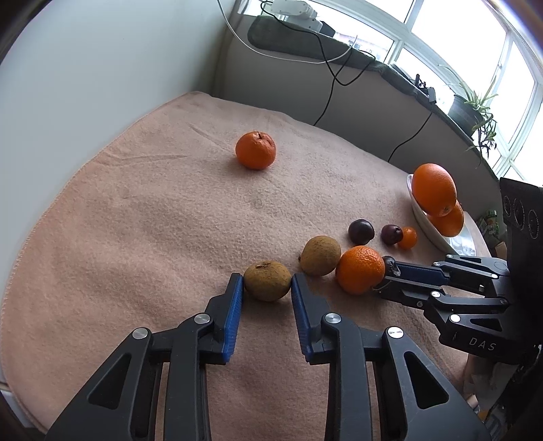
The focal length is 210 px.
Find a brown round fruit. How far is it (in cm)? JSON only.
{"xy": [267, 280], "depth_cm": 11.2}
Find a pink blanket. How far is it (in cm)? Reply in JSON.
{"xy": [135, 237], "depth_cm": 12.0}
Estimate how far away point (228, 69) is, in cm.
38.6
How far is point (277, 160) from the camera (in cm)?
23.2
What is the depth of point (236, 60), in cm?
36.9
